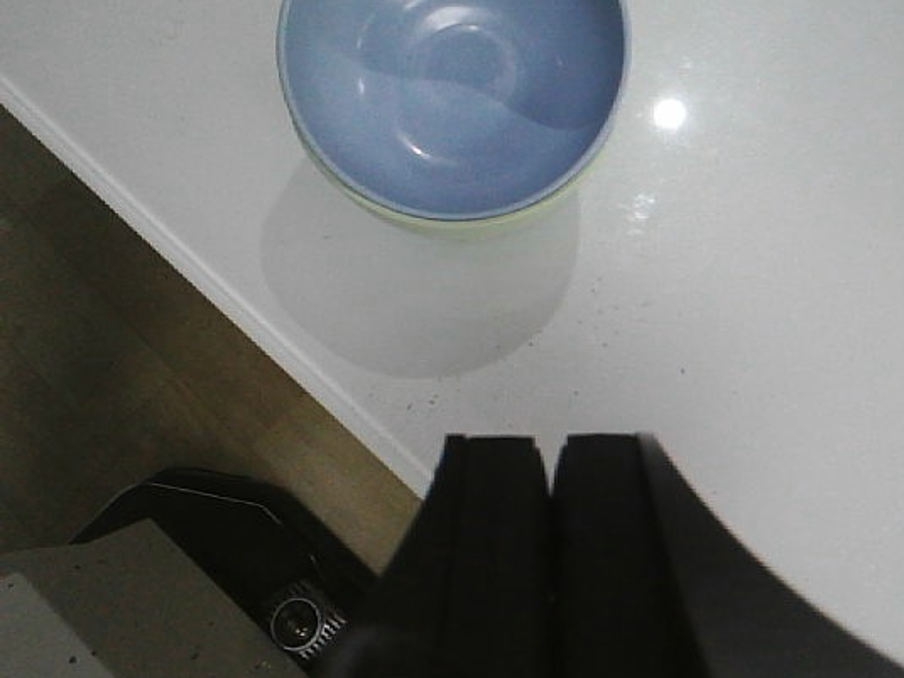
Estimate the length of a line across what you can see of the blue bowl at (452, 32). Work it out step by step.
Physical span ≈ 13.2 cm
Opposite edges: (279, 54), (624, 54)
Span in pixels = 624 − 279 = 345 px
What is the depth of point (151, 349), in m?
1.079
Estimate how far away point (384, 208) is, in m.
0.312
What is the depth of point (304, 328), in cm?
35.6
